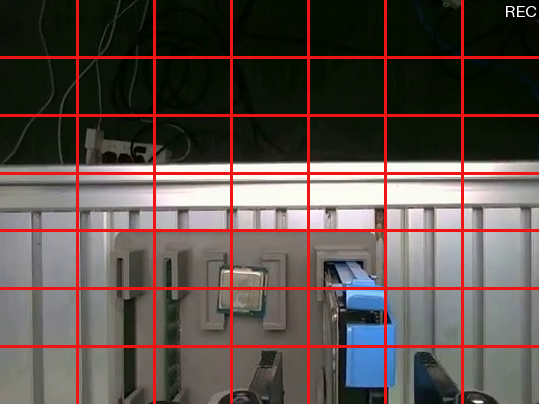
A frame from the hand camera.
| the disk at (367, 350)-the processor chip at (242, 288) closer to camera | disk |
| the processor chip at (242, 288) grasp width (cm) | 3.6 |
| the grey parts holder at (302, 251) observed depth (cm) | 32.0 |
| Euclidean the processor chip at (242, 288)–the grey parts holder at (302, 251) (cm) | 5.4 |
